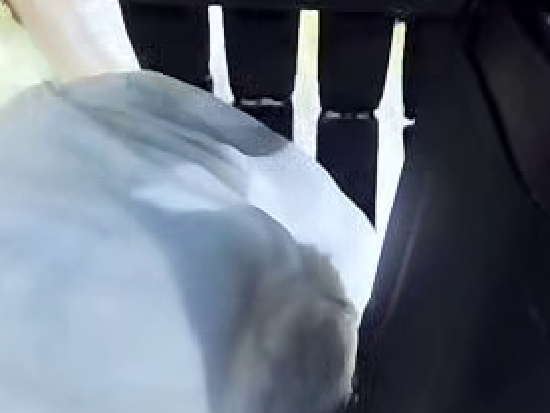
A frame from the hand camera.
How far apart, point to point, are the point at (86, 195) and the point at (155, 310)? Report lengths in metres. No need to be exact. Best guess: 0.02 m.
Under 0.1 m from the camera, the point at (187, 257)? Yes or no? Yes
What's the distance to the point at (147, 229) from the camera position? Report lengths in metres. No need to be exact. I'd estimate 0.08 m.
Taking 0.06 m as the threshold, is the point at (86, 195) beyond it from the camera? Yes or no? Yes
What's the camera depth reading for the point at (155, 310)? Report lengths in metres. No need to be exact. 0.07 m or so.
Estimate depth: the point at (189, 350). Report lengths in metres. No need to be exact. I'd estimate 0.07 m.
Could you estimate how far the point at (110, 193) is from the camera? Report lengths in metres. No need to be exact. Somewhere near 0.08 m.
